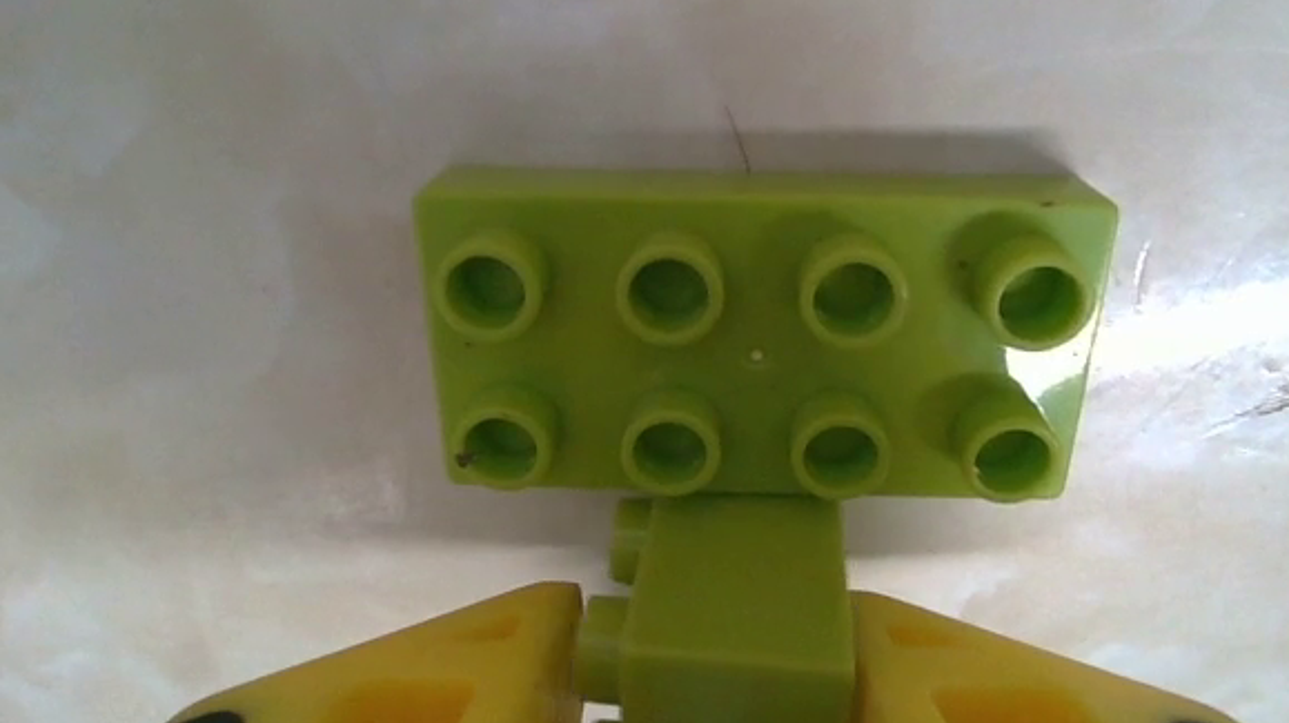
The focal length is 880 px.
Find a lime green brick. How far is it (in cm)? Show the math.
Position in the image: (664, 334)
Edges: (430, 330), (1089, 340)
Span in the image = √((1089 - 430)² + (340 - 330)²) = 659 px
Actual span ≈ 6.1 cm
Depth = focal length · actual span / span in the image = 880 · 6.1 / 659 = 8.1 cm
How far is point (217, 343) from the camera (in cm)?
9.6
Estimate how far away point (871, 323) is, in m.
0.08
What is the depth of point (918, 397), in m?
0.08
